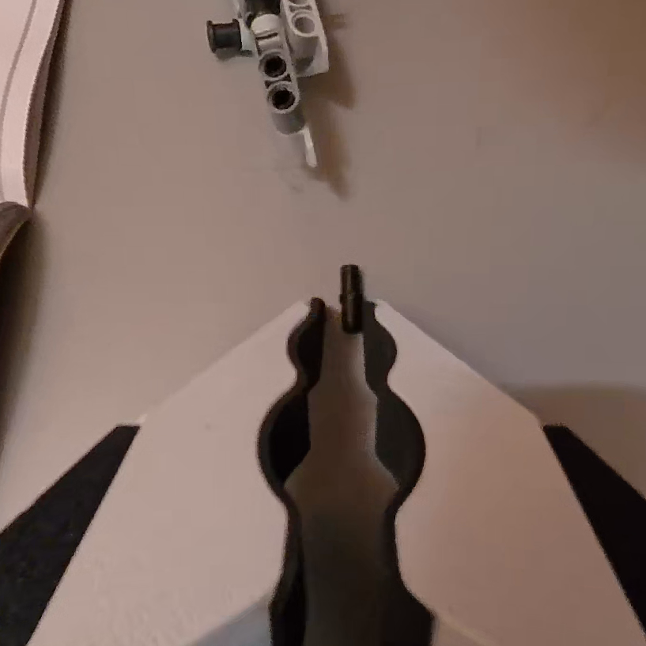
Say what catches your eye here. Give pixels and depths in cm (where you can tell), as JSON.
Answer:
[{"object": "tiny black pin", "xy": [350, 298]}, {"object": "grey table", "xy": [614, 190], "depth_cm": 16.2}]

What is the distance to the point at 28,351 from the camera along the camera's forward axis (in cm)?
15.5

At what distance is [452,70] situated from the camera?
0.572ft

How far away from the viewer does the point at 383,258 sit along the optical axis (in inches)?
6.26

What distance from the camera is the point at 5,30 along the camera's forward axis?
0.585ft

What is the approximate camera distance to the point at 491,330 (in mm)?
152

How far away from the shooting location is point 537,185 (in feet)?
0.536

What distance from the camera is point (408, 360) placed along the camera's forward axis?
11.1 centimetres
